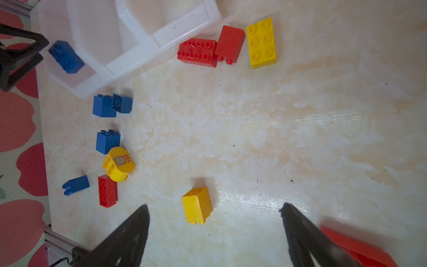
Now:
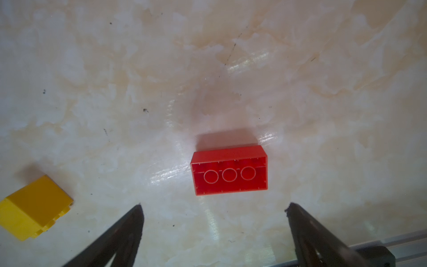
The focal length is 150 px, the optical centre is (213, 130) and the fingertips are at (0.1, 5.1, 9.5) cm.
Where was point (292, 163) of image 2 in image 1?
out of view
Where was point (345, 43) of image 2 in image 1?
out of view
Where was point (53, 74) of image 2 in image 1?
[244, 139]
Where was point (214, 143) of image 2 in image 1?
[339, 228]
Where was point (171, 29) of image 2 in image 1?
[334, 144]
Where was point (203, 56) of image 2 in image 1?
[354, 168]
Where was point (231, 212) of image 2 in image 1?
out of view
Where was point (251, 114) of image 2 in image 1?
[384, 224]
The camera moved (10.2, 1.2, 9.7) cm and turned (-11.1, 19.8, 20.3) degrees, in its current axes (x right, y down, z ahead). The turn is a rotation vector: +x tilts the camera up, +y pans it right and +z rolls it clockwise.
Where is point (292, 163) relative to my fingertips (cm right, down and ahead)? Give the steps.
Match in image 1: out of view, so can't triangulate
Depth by eye ≈ 14.9 cm
Right of the camera ≈ 7.8 cm
Down from the camera ≈ 3.1 cm
Offset = (right, down, depth) - fingertips = (7.8, 3.1, 14.9) - (0.1, 5.1, 9.5) = (7.7, -2.0, 5.4) cm
Between the fingers? no
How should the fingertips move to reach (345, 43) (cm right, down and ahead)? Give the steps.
Match in image 1: out of view, so can't triangulate
Depth by eye ≈ 11.8 cm
Right of the camera ≈ 10.5 cm
Down from the camera ≈ -6.4 cm
Offset = (right, down, depth) - fingertips = (10.5, -6.4, 11.8) - (0.1, 5.1, 9.5) = (10.4, -11.5, 2.3) cm
Between the fingers? no
